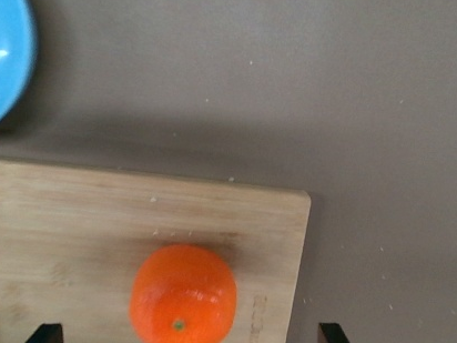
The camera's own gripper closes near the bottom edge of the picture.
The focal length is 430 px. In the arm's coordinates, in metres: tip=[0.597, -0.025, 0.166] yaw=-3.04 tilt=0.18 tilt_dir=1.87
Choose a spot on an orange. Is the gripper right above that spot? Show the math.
Orange: pixel (184, 292)
Where the gripper would land: (196, 199)
Offset right in the image ≈ -0.008 m
Offset up in the image ≈ -0.042 m
Image right, in the arm's axes = (cos(yaw), sin(yaw)) = (cos(-3.04), sin(-3.04)) = (-0.995, -0.101)
Image up, in the arm's axes = (-sin(yaw), cos(yaw)) = (0.101, -0.995)
Move = offset right × image right + offset up × image up = -0.008 × (-0.995, -0.101) + (-0.042) × (0.101, -0.995) = (0.004, 0.043) m
Target = tip + move = (0.597, -0.025) + (0.004, 0.043) = (0.601, 0.018) m
Distance to move = √(0.004² + 0.043²) = 0.043 m
Lined up (within 0.02 m)? 0.043 ≥ 0.02, so no
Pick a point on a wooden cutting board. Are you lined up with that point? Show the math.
Wooden cutting board: pixel (73, 231)
Where the gripper would land: (196, 199)
Offset right in the image ≈ -0.092 m
Offset up in the image ≈ -0.022 m
Image right, in the arm's axes = (cos(yaw), sin(yaw)) = (cos(-3.04), sin(-3.04)) = (-0.995, -0.101)
Image up, in the arm's axes = (-sin(yaw), cos(yaw)) = (0.101, -0.995)
Move = offset right × image right + offset up × image up = -0.092 × (-0.995, -0.101) + (-0.022) × (0.101, -0.995) = (0.089, 0.031) m
Target = tip + move = (0.597, -0.025) + (0.089, 0.031) = (0.686, 0.006) m
Distance to move = √(0.089² + 0.031²) = 0.094 m
Lined up (within 0.02 m)? 0.094 ≥ 0.02, so no
